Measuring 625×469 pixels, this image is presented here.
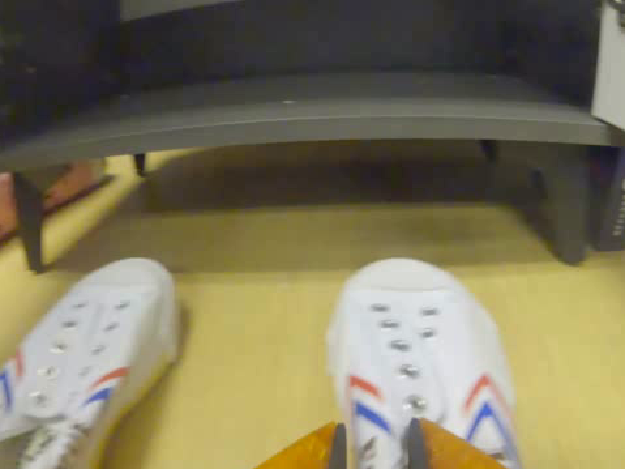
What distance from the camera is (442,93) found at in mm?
283

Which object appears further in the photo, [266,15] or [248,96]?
[266,15]

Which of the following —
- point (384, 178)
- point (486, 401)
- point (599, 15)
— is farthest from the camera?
point (384, 178)

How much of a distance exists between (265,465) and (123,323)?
0.10 meters

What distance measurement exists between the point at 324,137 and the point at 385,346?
13.1 cm

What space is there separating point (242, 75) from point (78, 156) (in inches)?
10.59

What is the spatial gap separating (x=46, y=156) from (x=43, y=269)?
0.14 m

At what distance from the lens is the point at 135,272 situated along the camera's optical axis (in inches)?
8.44

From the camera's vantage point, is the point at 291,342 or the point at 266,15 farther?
the point at 266,15

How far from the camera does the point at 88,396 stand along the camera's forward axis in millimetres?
138

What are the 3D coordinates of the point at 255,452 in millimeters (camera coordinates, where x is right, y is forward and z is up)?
(-32, 178, -119)

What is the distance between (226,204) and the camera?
0.40 meters

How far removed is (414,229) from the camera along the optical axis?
329 mm

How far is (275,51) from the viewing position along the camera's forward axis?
0.45 metres

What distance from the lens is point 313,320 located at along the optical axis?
0.26m

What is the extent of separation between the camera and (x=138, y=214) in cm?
40.3

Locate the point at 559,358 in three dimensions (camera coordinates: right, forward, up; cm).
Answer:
(13.5, 19.3, -7.8)

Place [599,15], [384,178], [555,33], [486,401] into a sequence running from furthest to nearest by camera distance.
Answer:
1. [384,178]
2. [555,33]
3. [599,15]
4. [486,401]

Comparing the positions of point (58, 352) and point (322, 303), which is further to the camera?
point (322, 303)

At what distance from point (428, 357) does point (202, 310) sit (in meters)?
0.17

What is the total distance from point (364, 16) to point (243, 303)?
374mm

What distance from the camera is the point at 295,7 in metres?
0.42

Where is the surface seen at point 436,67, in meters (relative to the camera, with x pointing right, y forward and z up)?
(0.137, 0.435, 0.222)
